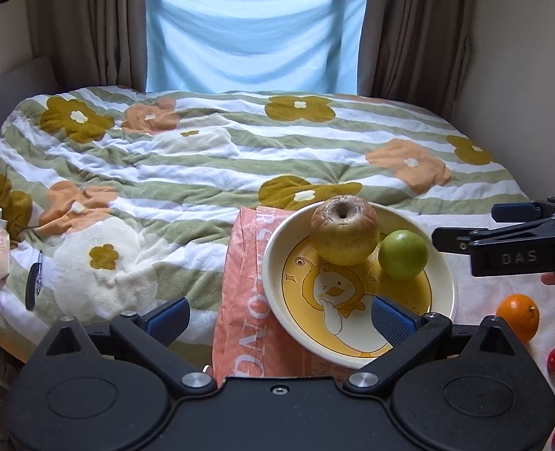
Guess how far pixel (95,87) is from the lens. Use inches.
About 39.7 in from the camera.
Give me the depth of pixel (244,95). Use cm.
About 106.7 cm from the camera.
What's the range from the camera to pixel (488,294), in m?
Close to 0.268 m.
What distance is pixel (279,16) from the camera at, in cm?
Roughly 112.7 cm.
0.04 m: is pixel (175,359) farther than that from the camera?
Yes
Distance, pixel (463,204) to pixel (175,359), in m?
They're about 0.844 m apart.
